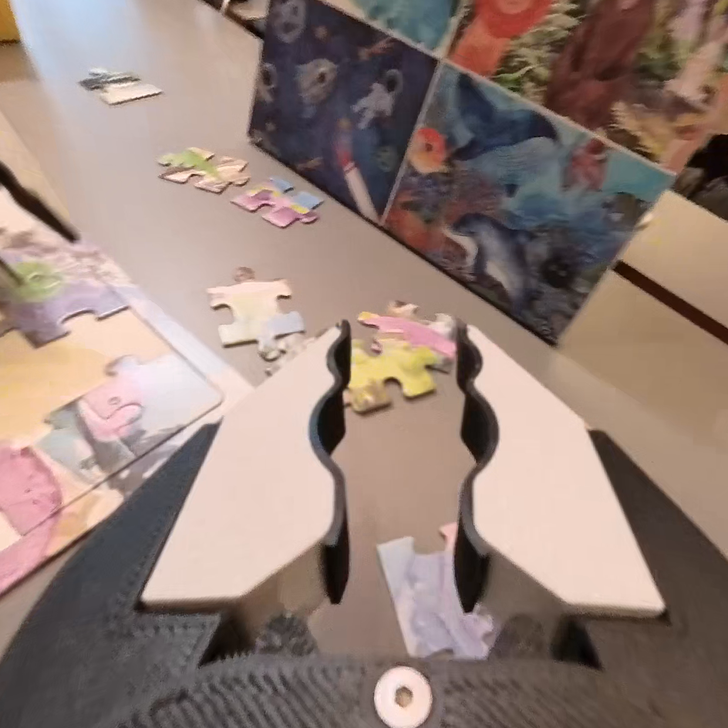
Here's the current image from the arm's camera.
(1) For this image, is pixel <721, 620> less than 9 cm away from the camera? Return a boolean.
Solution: true
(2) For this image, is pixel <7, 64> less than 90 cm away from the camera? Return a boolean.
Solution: true
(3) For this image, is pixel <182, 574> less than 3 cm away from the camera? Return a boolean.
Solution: false
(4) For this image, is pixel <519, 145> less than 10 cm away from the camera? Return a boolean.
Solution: false
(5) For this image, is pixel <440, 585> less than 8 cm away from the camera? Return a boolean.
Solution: false
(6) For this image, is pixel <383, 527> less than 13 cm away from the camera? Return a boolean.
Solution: false
